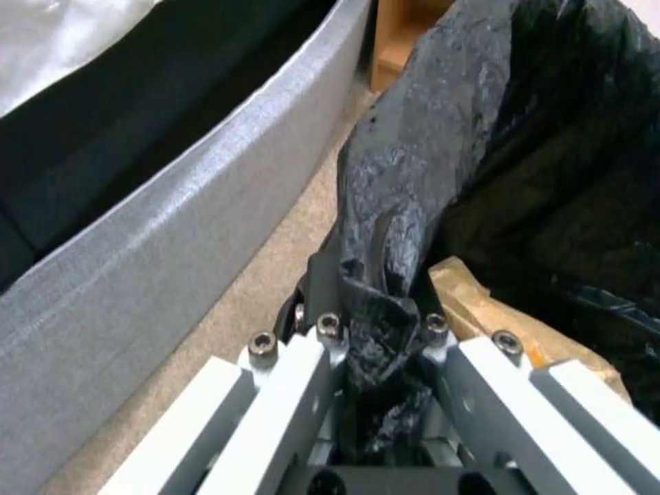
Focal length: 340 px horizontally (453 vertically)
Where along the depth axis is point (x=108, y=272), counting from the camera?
33.2 centimetres or so.
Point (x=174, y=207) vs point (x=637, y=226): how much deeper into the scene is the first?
Something like 19.5 centimetres.
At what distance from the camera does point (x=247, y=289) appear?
Close to 52.1 centimetres.
